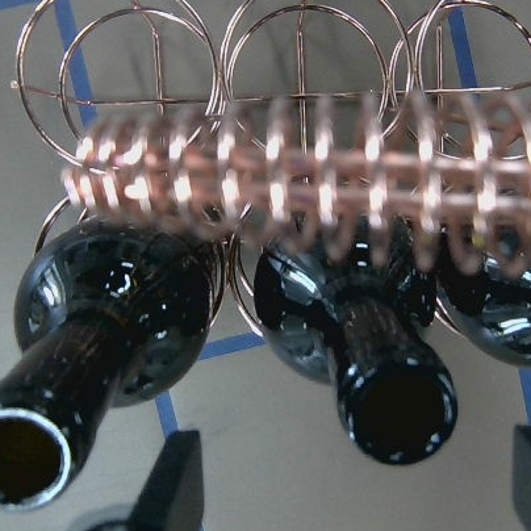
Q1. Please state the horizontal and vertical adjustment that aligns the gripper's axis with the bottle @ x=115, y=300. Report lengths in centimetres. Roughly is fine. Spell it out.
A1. left eight centimetres; up three centimetres

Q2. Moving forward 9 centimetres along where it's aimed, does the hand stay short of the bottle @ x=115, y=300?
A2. no

